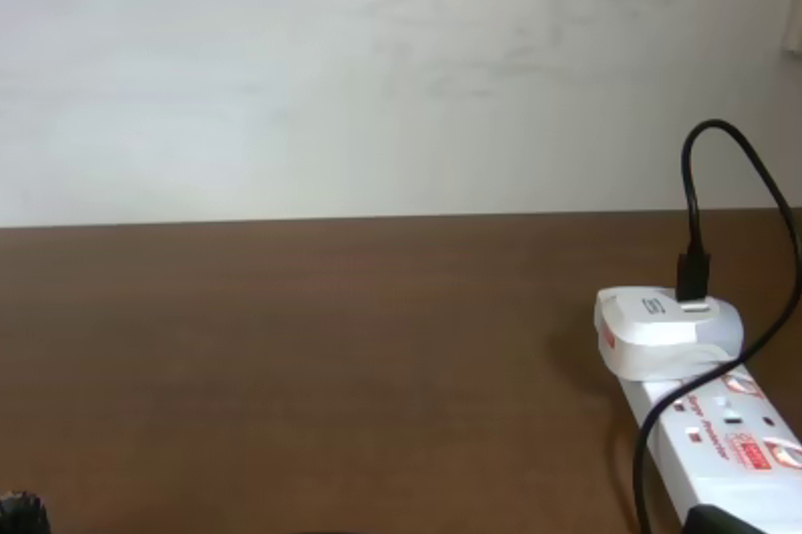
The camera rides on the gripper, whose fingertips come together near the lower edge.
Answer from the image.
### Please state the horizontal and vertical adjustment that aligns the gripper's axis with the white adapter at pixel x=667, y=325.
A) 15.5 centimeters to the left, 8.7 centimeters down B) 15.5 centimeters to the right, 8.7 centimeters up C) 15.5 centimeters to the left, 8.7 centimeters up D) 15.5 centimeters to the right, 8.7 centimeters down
D

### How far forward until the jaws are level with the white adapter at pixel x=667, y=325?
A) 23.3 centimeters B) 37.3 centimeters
A

